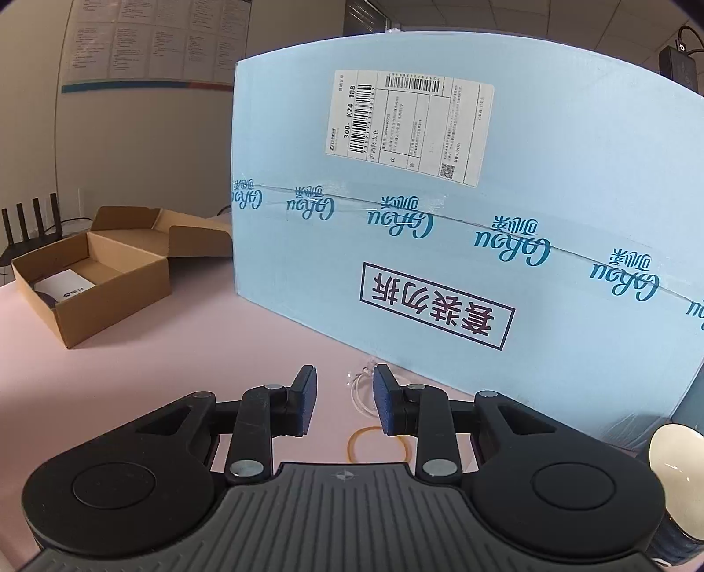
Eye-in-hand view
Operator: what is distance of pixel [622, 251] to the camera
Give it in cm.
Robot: 15.4 cm
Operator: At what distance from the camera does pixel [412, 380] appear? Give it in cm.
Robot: 27.3 cm
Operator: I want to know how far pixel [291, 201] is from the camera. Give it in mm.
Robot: 297 mm
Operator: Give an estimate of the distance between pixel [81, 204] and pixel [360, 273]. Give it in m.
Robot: 1.564 m
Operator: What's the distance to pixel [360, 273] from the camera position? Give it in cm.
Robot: 28.2 cm
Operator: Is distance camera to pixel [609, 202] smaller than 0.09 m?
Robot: no
